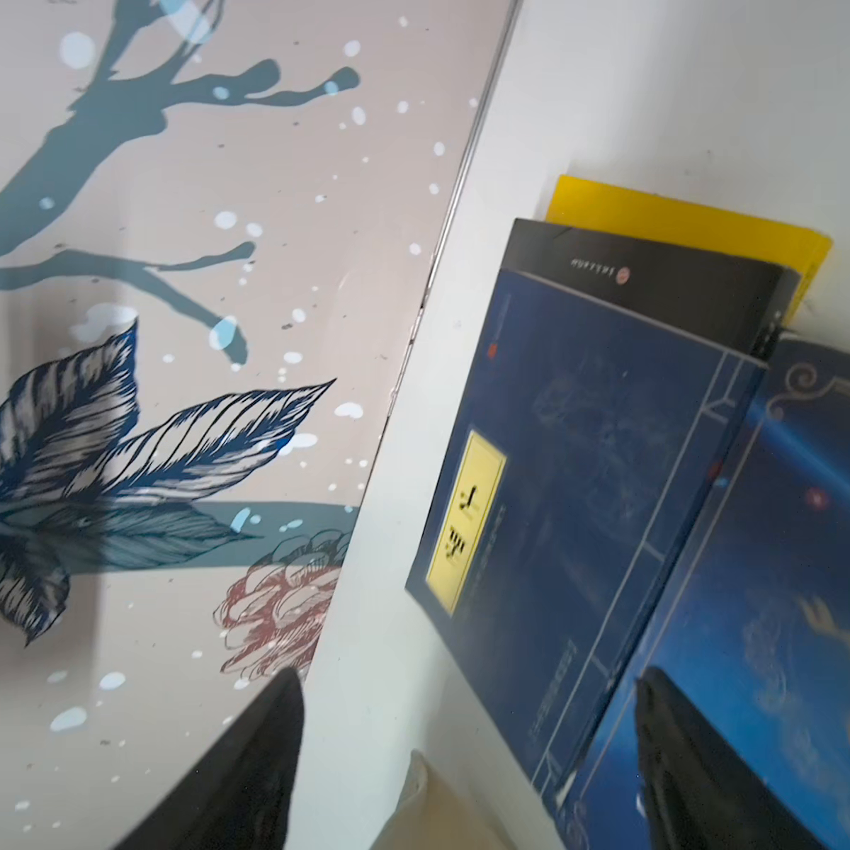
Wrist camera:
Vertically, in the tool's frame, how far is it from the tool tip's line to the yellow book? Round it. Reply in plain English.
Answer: The up/down offset of the yellow book from the tool axis, in the gripper's frame, is 0.07 m up.
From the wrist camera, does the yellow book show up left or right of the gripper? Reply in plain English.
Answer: To line up with the yellow book, the gripper must shift right.
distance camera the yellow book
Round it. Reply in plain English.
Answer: The yellow book is at a depth of 0.25 m.
